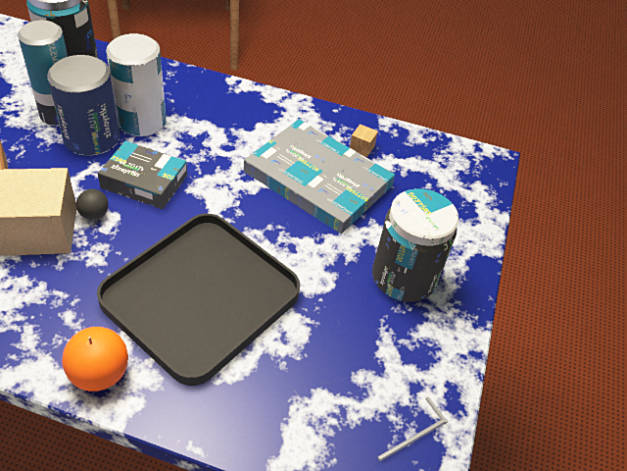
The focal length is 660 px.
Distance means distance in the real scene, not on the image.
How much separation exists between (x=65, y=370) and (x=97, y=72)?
0.376 metres

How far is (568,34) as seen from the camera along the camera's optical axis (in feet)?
8.567

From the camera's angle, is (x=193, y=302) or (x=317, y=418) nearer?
(x=317, y=418)

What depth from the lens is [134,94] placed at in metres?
0.840

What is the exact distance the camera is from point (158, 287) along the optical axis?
0.734 metres

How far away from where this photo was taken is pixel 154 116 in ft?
2.879

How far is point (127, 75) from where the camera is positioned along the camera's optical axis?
0.817 metres

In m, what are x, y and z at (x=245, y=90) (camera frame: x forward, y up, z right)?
(0.984, 0.215, -0.102)

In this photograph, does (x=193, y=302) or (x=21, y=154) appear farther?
(x=21, y=154)

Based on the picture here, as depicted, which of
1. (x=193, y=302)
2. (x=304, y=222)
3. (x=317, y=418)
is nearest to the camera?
(x=317, y=418)

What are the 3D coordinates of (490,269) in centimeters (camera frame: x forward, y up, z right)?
(80.2, -4.1, 21.2)

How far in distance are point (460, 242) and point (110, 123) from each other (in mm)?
469

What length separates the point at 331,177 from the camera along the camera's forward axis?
2.781 feet

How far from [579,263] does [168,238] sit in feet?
4.578

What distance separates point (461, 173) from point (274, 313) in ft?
1.170

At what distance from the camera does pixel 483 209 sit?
86.8cm

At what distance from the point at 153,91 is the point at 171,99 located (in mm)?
106

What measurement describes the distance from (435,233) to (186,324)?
27.9cm

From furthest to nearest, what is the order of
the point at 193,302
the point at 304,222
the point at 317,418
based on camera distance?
the point at 304,222 > the point at 193,302 > the point at 317,418

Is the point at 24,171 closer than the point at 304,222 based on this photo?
Yes

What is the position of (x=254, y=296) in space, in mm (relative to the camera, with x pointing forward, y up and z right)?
(738, -68, -66)

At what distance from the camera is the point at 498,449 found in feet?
4.776

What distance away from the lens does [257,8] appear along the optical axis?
2.537 m
